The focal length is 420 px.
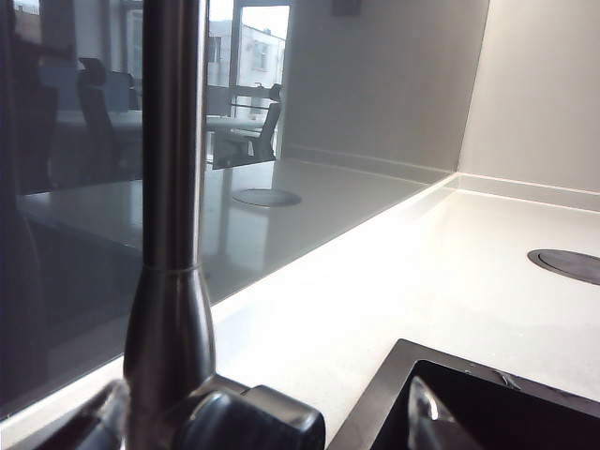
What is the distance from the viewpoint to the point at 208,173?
12.74 inches

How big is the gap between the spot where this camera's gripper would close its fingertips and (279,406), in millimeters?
80

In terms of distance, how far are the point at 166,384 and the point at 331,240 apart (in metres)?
0.366

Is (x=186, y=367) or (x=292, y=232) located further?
(x=292, y=232)

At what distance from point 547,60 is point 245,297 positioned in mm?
1094

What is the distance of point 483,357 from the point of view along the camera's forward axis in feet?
1.321

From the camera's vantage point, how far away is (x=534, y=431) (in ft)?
1.129

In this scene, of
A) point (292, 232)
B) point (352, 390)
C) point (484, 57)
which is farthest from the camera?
point (484, 57)

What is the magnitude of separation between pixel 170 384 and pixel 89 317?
3.88 inches

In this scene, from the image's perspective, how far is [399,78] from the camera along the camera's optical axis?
0.665 meters

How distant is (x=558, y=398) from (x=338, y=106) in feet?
1.185

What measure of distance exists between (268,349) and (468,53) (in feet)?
3.181

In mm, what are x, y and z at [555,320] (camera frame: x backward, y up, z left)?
(-494, -109, -286)

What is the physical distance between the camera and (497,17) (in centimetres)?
111.9

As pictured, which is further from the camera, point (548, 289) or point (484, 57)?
point (484, 57)

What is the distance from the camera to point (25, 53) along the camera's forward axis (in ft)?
0.622

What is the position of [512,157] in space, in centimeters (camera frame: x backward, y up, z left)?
(-118.2, 19.1, -56.5)

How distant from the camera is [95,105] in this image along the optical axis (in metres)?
0.226

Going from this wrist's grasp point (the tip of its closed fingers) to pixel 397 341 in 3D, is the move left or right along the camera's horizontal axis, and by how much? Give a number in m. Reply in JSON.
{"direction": "right", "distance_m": 0.096}

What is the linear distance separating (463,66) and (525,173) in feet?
1.164

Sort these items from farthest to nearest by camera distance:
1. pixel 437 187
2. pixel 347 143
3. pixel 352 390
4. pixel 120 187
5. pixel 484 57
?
1. pixel 484 57
2. pixel 437 187
3. pixel 347 143
4. pixel 352 390
5. pixel 120 187

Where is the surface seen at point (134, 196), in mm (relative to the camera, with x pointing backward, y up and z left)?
(-262, 18, 106)

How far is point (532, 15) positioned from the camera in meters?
1.081

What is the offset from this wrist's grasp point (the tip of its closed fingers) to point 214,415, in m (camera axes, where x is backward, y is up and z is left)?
(-0.012, -0.009, 0.014)

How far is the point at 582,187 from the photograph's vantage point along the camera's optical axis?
1119 millimetres

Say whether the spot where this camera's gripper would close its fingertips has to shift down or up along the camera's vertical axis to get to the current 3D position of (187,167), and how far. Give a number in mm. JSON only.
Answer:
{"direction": "up", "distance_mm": 61}

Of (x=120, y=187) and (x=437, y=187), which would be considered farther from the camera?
(x=437, y=187)
